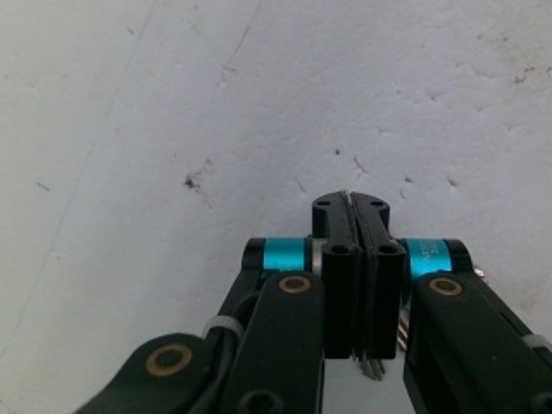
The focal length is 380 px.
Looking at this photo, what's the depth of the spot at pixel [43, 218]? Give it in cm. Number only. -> 15.1
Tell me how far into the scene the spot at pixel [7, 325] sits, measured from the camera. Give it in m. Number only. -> 0.155
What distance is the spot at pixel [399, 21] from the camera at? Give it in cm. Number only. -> 12.3
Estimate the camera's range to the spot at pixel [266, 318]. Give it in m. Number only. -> 0.061
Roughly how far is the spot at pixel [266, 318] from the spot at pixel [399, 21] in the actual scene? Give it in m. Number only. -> 0.110
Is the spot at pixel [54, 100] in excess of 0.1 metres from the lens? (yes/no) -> yes
